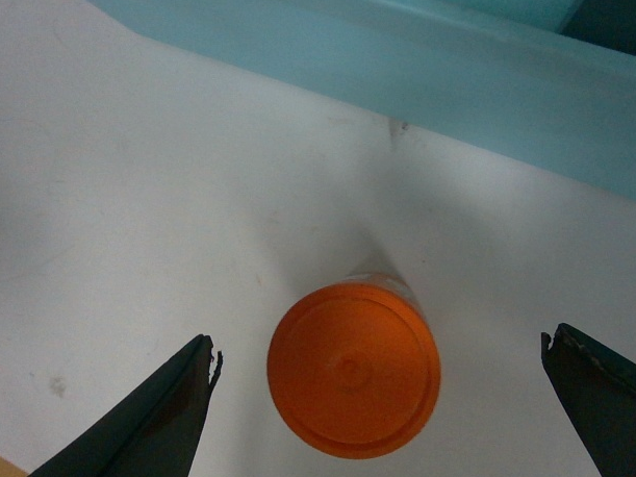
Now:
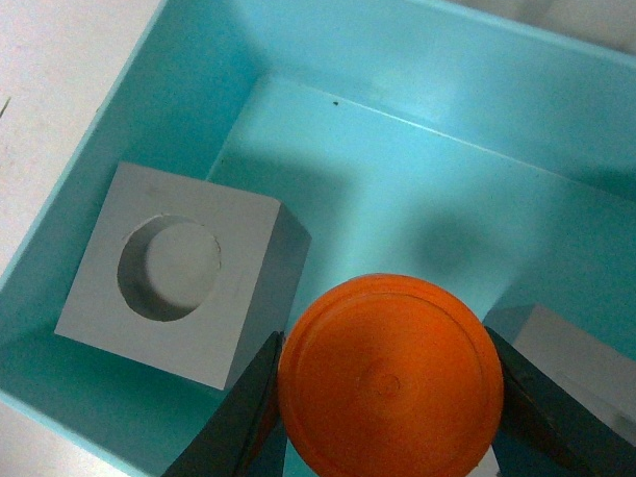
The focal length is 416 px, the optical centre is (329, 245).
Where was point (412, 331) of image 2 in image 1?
moved
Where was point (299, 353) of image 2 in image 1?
moved
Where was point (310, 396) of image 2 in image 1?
moved
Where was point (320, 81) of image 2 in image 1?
out of view
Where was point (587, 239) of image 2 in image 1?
out of view
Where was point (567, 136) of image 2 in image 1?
out of view
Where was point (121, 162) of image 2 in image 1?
out of view
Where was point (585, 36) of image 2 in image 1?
out of view
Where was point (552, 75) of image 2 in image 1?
out of view
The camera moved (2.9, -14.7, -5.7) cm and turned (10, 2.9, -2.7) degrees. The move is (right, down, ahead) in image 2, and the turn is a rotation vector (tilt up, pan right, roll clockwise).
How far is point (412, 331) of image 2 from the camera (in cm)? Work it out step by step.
In image 1: it moved, so can't triangulate
Depth ≈ 8.4 cm
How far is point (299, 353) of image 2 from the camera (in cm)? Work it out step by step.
In image 1: it moved, so can't triangulate
Depth ≈ 8.5 cm
